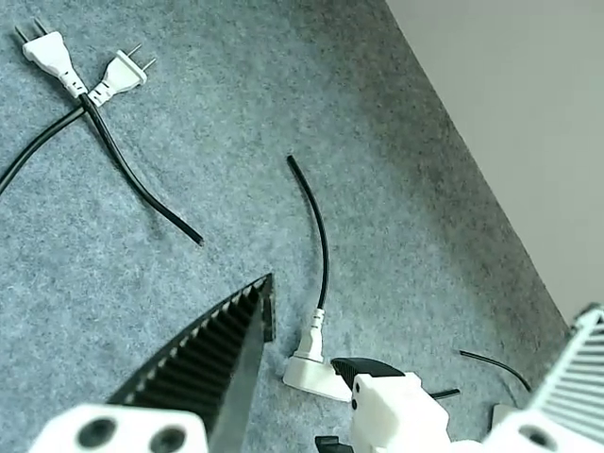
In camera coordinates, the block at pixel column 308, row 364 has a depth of 12 inches.
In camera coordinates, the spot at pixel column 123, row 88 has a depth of 11 inches.
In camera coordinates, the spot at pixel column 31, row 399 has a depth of 9 inches.
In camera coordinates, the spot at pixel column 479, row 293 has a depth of 17 inches.
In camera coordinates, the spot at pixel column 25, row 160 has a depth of 10 inches.
